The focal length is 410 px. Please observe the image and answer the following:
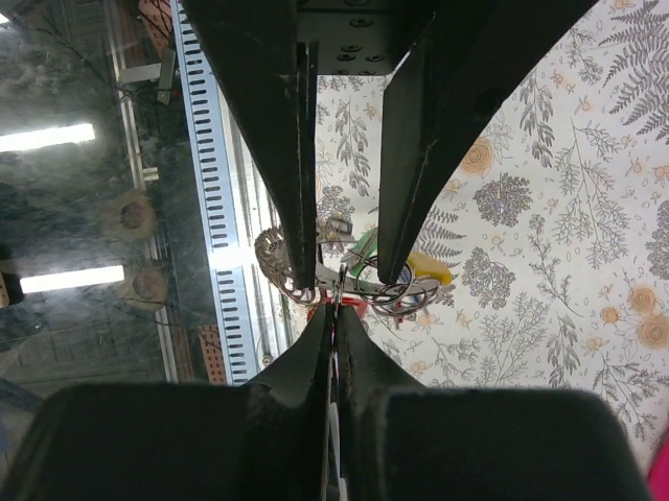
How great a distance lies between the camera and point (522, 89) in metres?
0.44

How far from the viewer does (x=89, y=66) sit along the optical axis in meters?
0.47

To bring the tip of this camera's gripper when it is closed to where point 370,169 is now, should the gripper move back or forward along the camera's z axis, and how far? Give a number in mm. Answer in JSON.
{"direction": "forward", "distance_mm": 309}

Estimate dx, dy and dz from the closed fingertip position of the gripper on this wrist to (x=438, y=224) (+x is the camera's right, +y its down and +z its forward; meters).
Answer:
(0.113, -0.053, 0.312)

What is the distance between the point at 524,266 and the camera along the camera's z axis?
46.1 centimetres

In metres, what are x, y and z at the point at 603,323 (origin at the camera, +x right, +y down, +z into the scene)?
(0.303, 0.078, 0.462)

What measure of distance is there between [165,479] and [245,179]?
1.509 feet

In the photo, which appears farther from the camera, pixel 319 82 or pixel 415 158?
pixel 319 82

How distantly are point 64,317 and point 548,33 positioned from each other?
58.6 cm

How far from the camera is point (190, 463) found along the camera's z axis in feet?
0.10

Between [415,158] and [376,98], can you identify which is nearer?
[415,158]

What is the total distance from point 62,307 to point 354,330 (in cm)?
52.9

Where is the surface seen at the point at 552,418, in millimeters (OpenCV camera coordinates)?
(17, 13, 32)

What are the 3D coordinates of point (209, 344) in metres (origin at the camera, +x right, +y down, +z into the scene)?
(-0.156, 0.109, 0.496)

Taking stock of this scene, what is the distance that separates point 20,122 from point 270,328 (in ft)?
1.25

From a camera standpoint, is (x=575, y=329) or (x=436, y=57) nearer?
(x=436, y=57)

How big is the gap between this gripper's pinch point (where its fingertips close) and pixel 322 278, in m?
0.02

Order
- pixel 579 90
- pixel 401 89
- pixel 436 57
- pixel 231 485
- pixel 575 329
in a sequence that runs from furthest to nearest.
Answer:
pixel 575 329, pixel 579 90, pixel 401 89, pixel 436 57, pixel 231 485

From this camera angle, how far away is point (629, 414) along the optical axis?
47.4 cm

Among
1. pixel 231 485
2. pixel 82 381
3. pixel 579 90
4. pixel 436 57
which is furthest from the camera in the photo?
pixel 82 381

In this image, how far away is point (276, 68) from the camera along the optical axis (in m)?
0.08

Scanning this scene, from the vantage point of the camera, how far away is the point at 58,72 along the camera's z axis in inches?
18.42

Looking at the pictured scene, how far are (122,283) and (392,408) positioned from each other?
0.53 m

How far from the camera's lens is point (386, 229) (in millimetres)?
144

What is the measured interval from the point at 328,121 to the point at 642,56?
13.28 inches

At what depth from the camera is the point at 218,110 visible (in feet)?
1.51

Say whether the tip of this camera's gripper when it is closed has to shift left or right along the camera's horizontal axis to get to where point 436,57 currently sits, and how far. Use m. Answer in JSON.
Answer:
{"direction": "right", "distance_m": 0.023}
